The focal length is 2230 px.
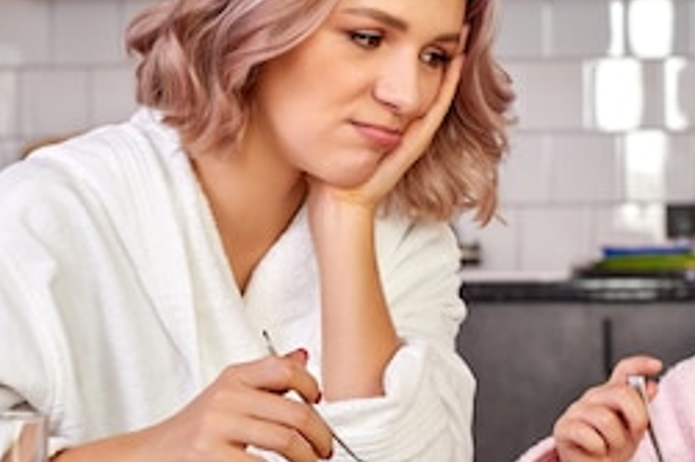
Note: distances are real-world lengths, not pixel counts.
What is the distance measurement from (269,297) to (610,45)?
336 centimetres

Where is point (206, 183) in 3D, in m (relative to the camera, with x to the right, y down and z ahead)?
(-0.13, -0.04, 2.07)

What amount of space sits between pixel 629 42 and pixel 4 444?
4.29 meters

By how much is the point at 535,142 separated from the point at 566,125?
83mm

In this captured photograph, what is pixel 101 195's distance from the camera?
1972 millimetres

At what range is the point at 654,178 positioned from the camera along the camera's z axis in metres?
5.34

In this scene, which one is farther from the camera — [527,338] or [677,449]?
[527,338]

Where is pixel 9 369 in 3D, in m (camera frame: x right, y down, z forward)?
(-0.28, 0.11, 1.83)

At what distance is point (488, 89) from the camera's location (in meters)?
2.14

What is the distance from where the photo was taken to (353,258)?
2.03 m

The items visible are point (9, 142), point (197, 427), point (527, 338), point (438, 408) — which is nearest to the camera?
point (197, 427)

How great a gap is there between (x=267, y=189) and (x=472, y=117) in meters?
0.21

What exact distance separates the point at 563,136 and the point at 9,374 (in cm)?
362

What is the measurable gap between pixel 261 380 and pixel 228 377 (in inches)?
1.3

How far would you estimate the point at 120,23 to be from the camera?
17.9 feet

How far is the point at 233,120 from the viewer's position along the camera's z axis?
2012 mm

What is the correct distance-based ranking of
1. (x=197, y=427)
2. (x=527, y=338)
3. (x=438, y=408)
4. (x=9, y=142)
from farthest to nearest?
(x=9, y=142), (x=527, y=338), (x=438, y=408), (x=197, y=427)

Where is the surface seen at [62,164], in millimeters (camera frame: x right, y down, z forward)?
(-253, -59, 1966)

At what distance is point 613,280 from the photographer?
14.3 feet

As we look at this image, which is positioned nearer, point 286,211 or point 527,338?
point 286,211

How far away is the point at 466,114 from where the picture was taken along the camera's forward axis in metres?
2.14

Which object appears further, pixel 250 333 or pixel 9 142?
pixel 9 142

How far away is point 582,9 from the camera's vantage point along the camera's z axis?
210 inches
